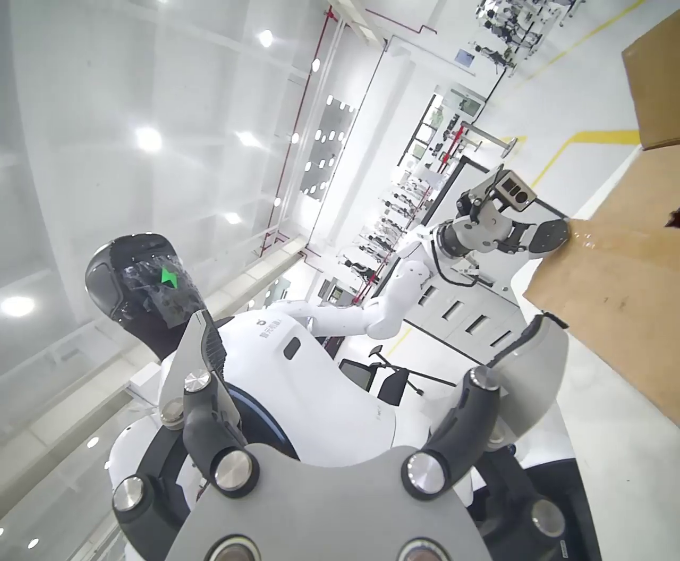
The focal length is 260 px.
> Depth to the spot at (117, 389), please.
roughly 3.301 m
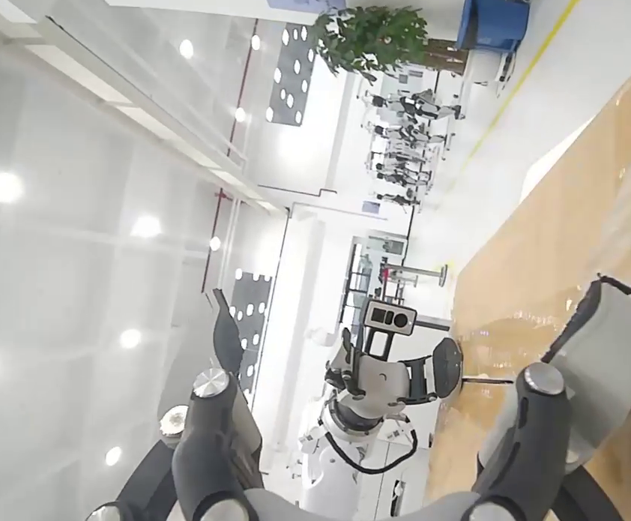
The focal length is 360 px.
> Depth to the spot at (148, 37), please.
roughly 4.305 m
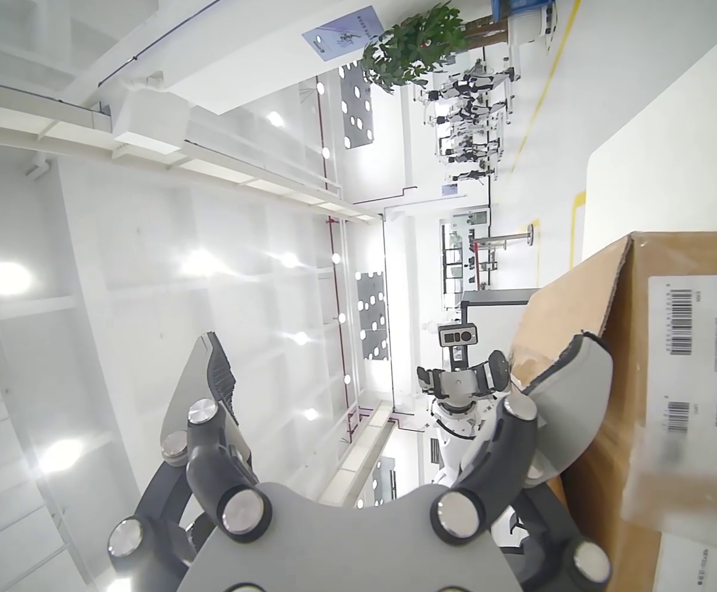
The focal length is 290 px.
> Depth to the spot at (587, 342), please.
roughly 0.084 m
